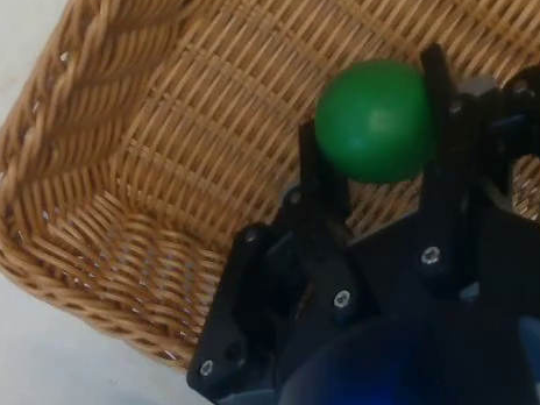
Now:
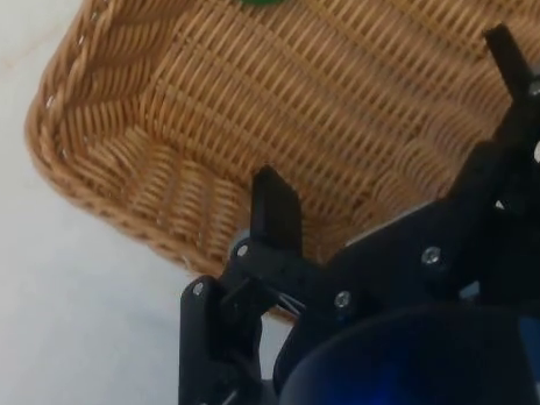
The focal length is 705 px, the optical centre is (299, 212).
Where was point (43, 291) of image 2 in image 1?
[4, 370]
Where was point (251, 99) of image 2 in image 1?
[240, 162]
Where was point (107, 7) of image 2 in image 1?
[66, 69]
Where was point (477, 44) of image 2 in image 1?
hidden
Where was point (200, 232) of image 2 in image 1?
[184, 318]
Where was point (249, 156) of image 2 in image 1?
[239, 223]
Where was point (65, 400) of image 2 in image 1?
out of view
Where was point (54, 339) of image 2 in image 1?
out of view
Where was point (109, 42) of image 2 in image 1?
[71, 107]
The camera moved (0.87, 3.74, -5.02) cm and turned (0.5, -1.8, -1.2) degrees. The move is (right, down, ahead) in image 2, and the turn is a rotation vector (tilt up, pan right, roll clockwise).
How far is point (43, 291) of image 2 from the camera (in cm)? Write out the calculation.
Same point in image 1: (4, 370)
Lens distortion: small
Corrected for the turn = (4, 370) rotated by (-0.5, 1.8, 1.2) degrees = (26, 369)
Shift in y = 369 - 291 = 78 px
Pixels from centre = 369 - 212 = 157 px
Depth = (focal length * move down - pixels from centre * move ahead) / shift = (705 * 3.74 - 157 * (-5.02)) / 78 = (2636.7 - (-788.14)) / 78 = 3424.84 / 78 = 43.9 cm
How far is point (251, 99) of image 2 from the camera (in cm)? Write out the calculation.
Same point in image 1: (240, 162)
Lens distortion: small
Corrected for the turn = (240, 162) rotated by (-0.5, 1.8, 1.2) degrees = (263, 167)
Shift in y = 167 - 99 = 68 px
Pixels from centre = 167 - 212 = -45 px
Depth = (focal length * move down - pixels from centre * move ahead) / shift = (705 * 3.74 - (-45) * (-5.02)) / 68 = (2636.7 - 225.9) / 68 = 2410.8 / 68 = 35.5 cm
